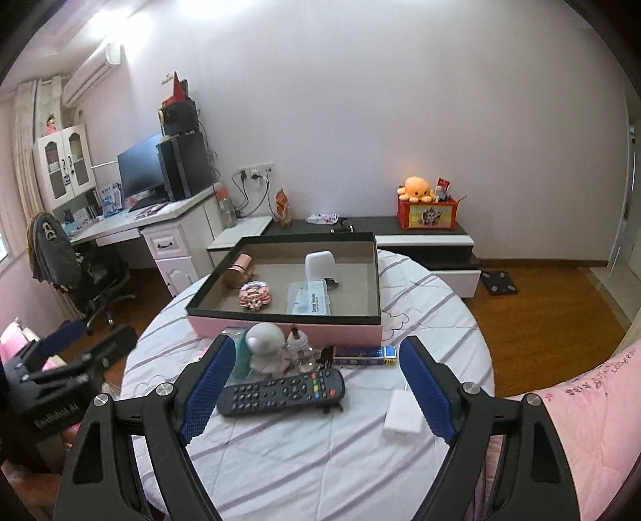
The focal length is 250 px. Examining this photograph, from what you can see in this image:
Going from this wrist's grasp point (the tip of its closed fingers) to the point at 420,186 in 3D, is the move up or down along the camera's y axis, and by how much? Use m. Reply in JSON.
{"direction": "up", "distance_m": 0.502}

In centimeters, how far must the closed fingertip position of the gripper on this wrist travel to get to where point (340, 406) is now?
16.0

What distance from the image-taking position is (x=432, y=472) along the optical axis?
16.0cm

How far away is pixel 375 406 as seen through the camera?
0.24 metres

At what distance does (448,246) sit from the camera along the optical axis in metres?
1.15

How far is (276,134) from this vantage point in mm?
1287

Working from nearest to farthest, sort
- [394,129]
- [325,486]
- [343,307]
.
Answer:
[325,486] → [343,307] → [394,129]

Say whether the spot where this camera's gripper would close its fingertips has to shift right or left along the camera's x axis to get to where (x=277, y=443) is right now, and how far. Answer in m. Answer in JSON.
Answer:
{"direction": "left", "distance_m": 0.041}

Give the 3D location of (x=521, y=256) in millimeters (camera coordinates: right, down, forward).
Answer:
(1647, -144, 1466)

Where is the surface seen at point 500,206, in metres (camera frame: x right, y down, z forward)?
(1.272, -0.469, 1.307)

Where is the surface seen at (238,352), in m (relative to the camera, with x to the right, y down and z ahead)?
(-0.095, 0.095, 0.282)

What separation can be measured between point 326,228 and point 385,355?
3.849ft

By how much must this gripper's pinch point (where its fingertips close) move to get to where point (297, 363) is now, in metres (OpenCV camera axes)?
(-0.024, 0.073, 0.163)

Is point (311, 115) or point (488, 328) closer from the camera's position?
point (488, 328)

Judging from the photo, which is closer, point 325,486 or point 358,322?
point 325,486

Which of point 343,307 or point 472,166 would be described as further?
point 472,166

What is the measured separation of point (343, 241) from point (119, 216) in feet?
6.06

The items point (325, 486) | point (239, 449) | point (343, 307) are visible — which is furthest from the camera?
point (343, 307)

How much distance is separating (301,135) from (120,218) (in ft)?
4.53

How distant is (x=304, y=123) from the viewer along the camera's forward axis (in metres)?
1.24

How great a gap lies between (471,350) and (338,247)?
31.7cm

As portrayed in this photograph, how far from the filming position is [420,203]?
120.0 centimetres

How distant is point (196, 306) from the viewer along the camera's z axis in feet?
1.18

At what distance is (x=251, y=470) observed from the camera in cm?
18.6

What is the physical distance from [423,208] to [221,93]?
54.83 inches

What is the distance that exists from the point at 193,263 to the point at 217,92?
107.3cm

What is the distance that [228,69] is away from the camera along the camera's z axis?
1.05m
